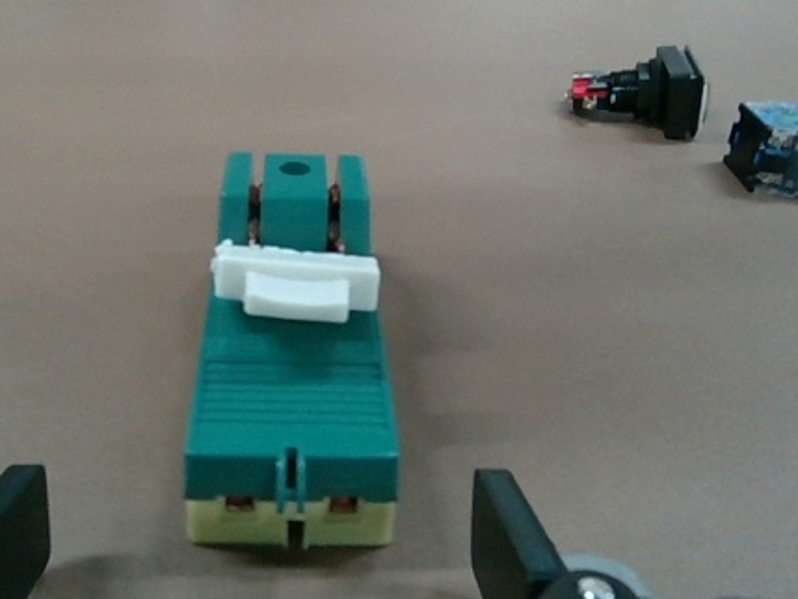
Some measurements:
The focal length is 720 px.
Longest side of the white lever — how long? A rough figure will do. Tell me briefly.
About 4 centimeters.
